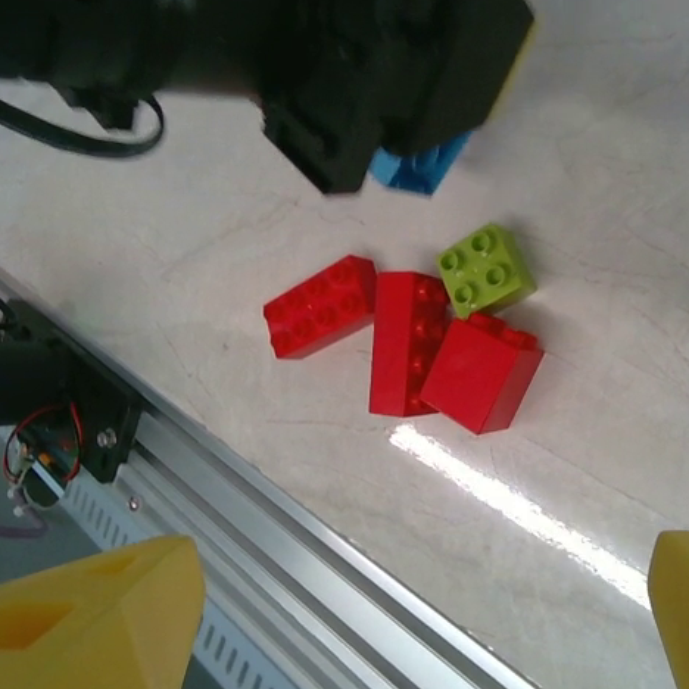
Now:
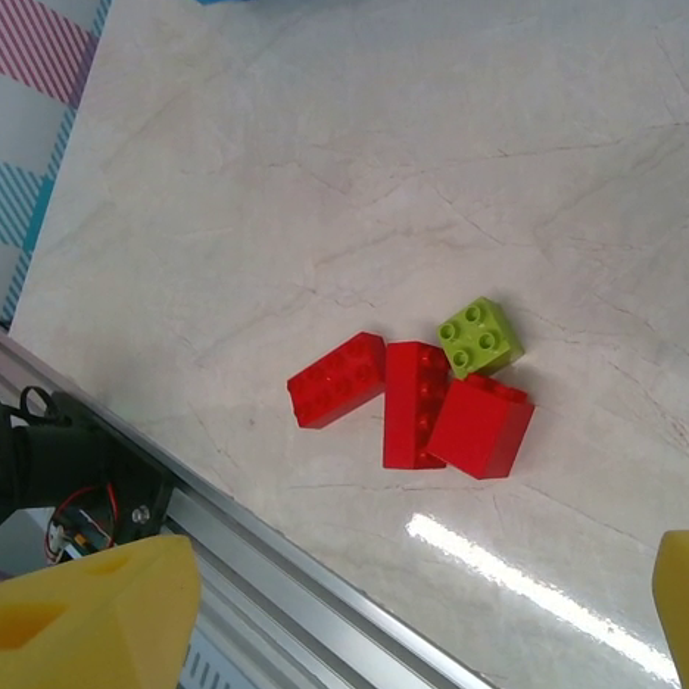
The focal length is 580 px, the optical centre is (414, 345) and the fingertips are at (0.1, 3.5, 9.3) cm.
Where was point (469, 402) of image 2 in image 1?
[470, 346]
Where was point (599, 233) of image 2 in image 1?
[638, 152]
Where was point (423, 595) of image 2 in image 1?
[407, 545]
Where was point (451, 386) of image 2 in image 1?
[450, 325]
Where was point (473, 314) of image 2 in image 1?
[481, 243]
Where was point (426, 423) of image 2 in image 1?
[420, 366]
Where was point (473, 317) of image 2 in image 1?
[480, 246]
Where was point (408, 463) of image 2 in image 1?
[398, 408]
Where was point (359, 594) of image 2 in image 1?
[343, 540]
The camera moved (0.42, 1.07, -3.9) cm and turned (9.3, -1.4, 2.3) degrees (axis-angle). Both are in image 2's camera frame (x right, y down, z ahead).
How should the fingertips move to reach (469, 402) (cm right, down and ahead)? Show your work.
Match in image 1: (470, 346)
Lens distortion: small
With the camera's turn undone = (470, 346) rotated by (-9.3, 1.4, -2.3) degrees = (487, 439)
Shift in y = 439 - 402 = 37 px
Pixels from centre = 439 - 345 = 94 px
Depth = (focal length * move down - pixels from centre * move ahead) / shift = (580 * 1.07 - 94 * (-3.9)) / 37 = (620.6 - (-366.6)) / 37 = 987.2 / 37 = 26.7 cm
Right of the camera = (x - centre x) * depth / focal length = (469 - 414) * 26.7 / 580 = 2.5 cm
Down from the camera = (y - centre y) * depth / focal length = (402 - 345) * 26.7 / 580 = 2.6 cm
Offset = (right, down, depth) - fingertips = (2.5, 2.6, 26.7) - (0.1, 3.5, 9.3) = (2.4, -0.9, 17.4) cm
Between the fingers? no
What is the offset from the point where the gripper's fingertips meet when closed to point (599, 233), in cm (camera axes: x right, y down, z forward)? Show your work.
Match in image 1: (638, 152)
Lens distortion: small
With the camera's turn undone = (638, 152) rotated by (-9.3, 1.4, -2.3) degrees = (639, 242)
Shift in x = 639 - 599 = 40 px
Pixels from centre = 639 - 414 = 225 px
Depth = (focal length * move right - pixels from centre * move ahead) / shift = (580 * 0.42 - 225 * (-3.9)) / 40 = (243.6 - (-877.5)) / 40 = 1121.1 / 40 = 28.0 cm
Right of the camera = (x - centre x) * depth / focal length = (599 - 414) * 28.0 / 580 = 8.9 cm
Down from the camera = (y - centre y) * depth / focal length = (233 - 345) * 28.0 / 580 = -5.4 cm
Offset = (right, down, depth) - fingertips = (8.9, -5.4, 28.0) - (0.1, 3.5, 9.3) = (8.8, -8.9, 18.7) cm
Between the fingers? no
